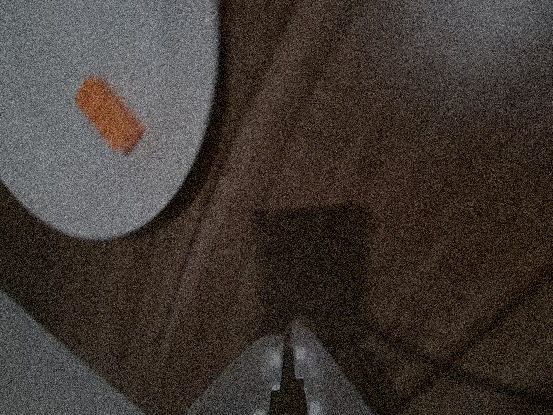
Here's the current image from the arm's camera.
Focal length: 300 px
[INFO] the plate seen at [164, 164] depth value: 157 millimeters
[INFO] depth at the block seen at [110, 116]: 163 millimeters
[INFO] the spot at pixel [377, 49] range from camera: 122 millimeters
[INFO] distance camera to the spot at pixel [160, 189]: 159 millimeters
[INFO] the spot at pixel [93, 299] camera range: 247 millimeters
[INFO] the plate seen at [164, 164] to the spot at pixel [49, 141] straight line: 109 millimeters
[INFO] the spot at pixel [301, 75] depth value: 136 millimeters
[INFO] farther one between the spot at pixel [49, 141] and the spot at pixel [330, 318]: The spot at pixel [49, 141]
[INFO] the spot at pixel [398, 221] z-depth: 133 millimeters
